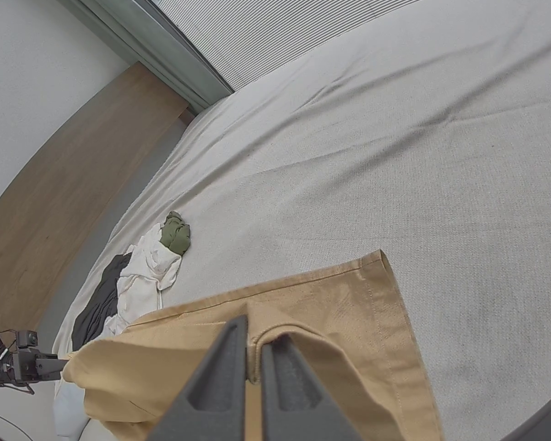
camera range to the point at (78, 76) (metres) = 0.814
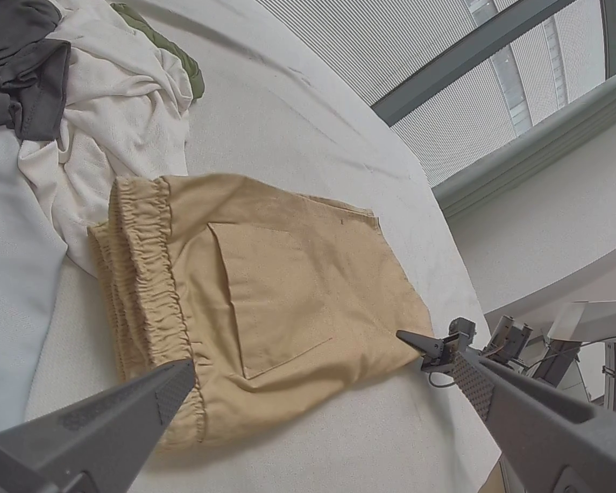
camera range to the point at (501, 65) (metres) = 1.077
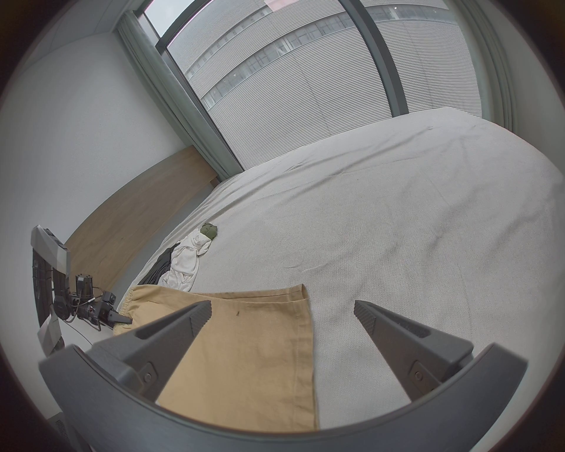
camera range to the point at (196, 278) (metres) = 0.396
